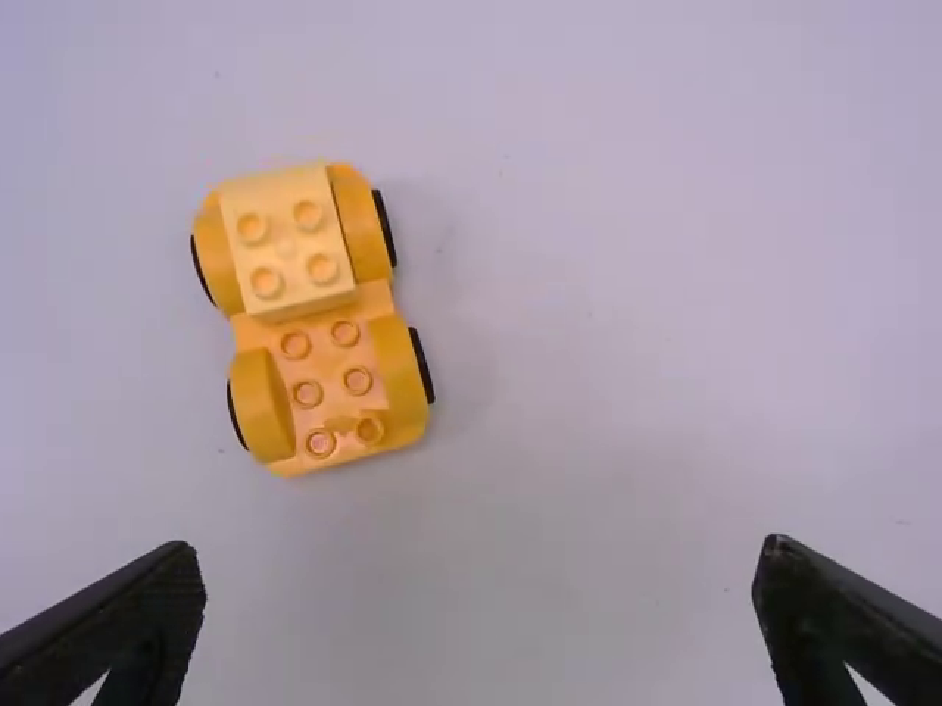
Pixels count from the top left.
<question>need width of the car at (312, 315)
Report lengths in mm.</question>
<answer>51 mm</answer>
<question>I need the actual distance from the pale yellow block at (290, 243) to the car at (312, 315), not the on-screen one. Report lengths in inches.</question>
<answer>1.0 in</answer>
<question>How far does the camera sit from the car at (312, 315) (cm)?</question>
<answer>18.2 cm</answer>
